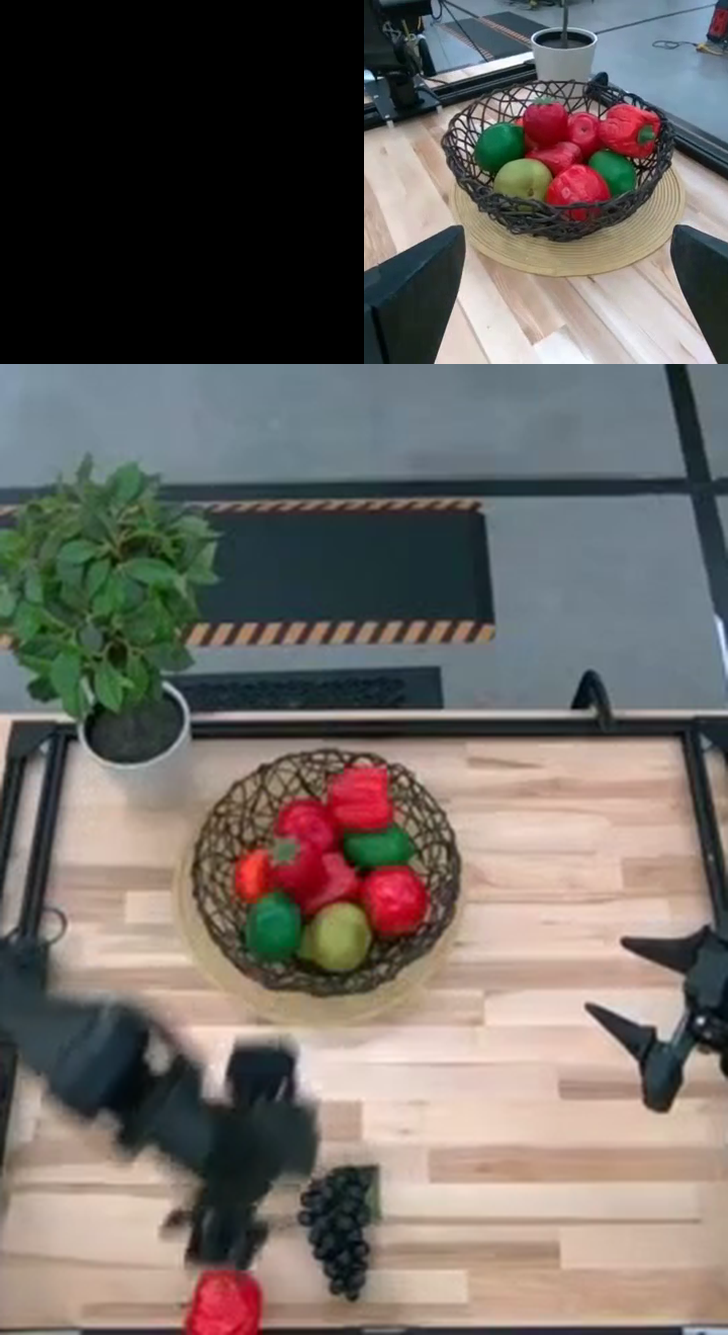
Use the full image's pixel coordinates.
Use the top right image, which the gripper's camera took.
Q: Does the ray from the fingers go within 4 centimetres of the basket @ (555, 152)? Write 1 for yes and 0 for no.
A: 0
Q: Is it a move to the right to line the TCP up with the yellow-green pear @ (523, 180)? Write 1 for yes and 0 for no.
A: 0
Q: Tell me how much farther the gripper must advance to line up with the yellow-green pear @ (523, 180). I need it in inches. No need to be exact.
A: About 12 inches.
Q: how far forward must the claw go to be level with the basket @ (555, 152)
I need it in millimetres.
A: 355 millimetres in the pointing direction.
